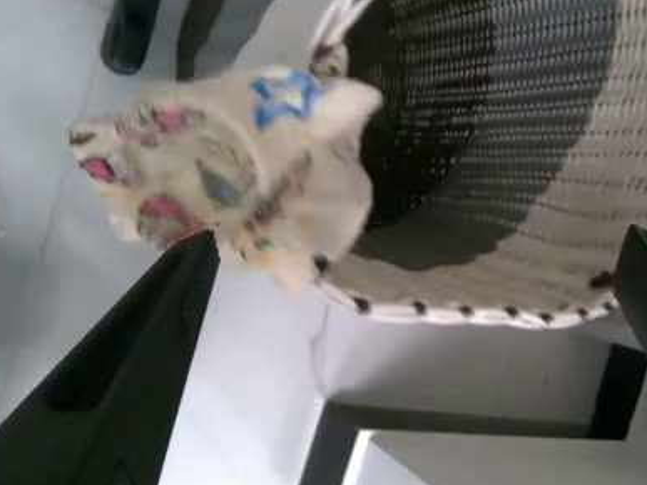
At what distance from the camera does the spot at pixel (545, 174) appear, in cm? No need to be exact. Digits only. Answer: 53
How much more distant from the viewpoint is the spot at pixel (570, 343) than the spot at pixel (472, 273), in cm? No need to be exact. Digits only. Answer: 69
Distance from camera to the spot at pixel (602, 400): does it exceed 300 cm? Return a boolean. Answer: False
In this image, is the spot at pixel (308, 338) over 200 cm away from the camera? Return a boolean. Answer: False
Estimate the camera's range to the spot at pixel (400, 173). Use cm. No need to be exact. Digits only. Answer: 69
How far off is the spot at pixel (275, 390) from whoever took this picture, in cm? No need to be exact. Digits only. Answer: 77
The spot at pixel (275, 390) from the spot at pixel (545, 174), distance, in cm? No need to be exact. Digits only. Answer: 47
